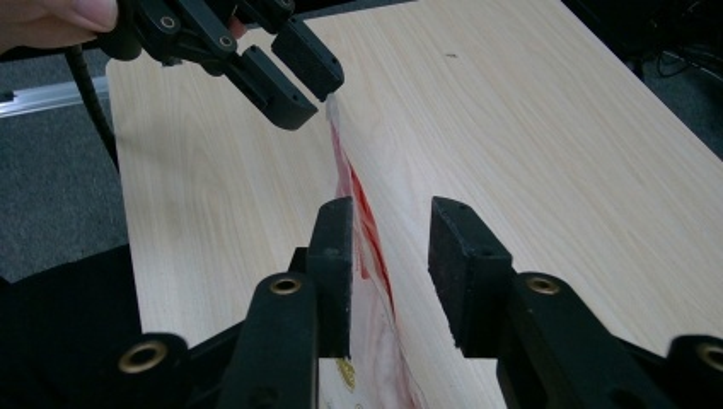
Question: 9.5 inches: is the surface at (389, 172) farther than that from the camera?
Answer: yes

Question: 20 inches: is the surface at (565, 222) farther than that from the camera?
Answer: no

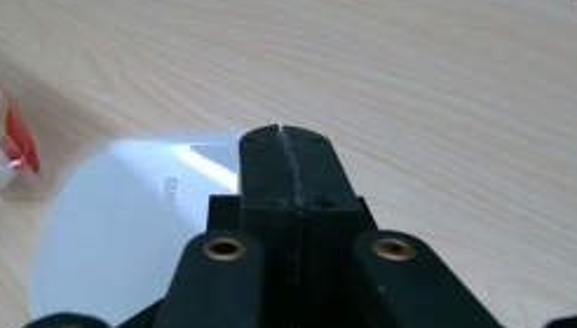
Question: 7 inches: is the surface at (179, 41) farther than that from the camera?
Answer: yes

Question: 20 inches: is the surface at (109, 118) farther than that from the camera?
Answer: no

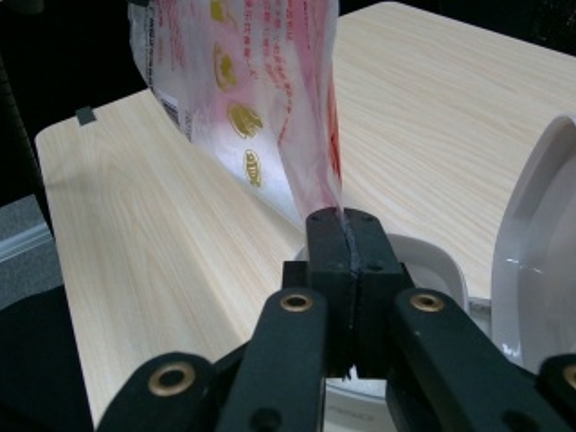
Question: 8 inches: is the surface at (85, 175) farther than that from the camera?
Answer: yes

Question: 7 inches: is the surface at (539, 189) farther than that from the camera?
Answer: no

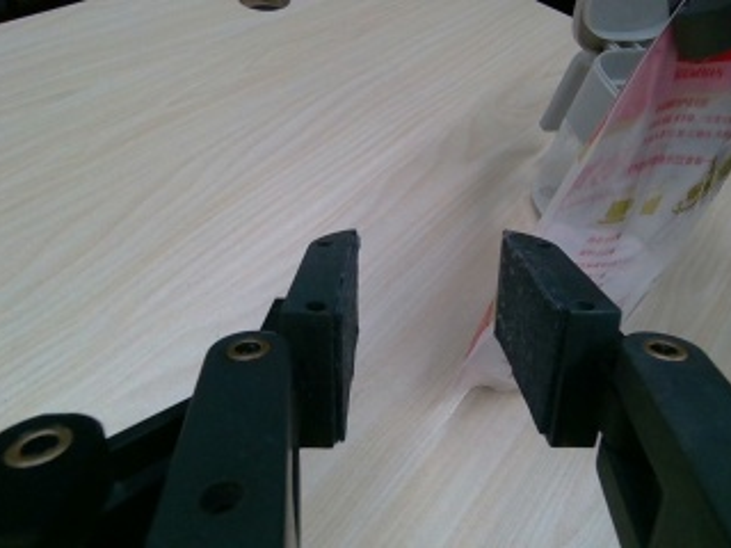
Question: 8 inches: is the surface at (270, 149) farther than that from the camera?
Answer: yes

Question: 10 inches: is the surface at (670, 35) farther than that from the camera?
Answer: no

